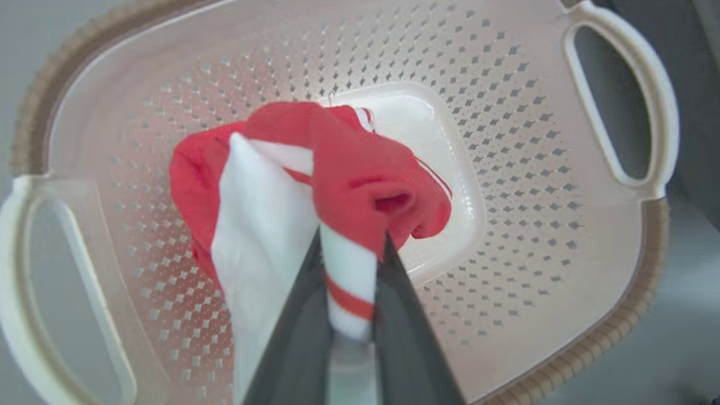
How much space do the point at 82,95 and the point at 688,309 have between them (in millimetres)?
562

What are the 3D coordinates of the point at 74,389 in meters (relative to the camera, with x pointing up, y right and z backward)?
(-0.065, -0.099, -0.108)

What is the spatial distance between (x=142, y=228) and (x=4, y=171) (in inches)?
8.54

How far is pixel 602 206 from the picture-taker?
19.3 centimetres

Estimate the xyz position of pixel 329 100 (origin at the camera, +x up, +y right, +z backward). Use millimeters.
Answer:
(91, -27, -287)

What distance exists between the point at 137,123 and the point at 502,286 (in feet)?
0.82

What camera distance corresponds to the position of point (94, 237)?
14.8cm

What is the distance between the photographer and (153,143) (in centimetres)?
19.9

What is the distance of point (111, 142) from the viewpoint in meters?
0.17

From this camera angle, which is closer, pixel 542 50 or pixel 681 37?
pixel 542 50

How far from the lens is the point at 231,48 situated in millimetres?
189

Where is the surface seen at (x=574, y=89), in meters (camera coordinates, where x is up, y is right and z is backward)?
(0.070, 0.132, -0.194)

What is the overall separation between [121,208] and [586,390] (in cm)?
44.5

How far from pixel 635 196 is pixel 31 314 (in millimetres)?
279

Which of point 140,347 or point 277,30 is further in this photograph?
point 277,30

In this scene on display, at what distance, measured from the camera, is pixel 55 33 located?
0.29 meters

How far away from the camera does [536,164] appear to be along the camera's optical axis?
0.787 ft

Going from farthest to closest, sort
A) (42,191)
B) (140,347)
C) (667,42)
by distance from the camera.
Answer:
(667,42), (140,347), (42,191)

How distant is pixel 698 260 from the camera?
0.34m

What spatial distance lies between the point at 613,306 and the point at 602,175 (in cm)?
7.7

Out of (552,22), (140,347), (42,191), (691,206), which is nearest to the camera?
(42,191)

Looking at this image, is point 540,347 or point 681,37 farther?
point 681,37

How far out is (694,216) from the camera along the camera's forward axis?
0.33 metres
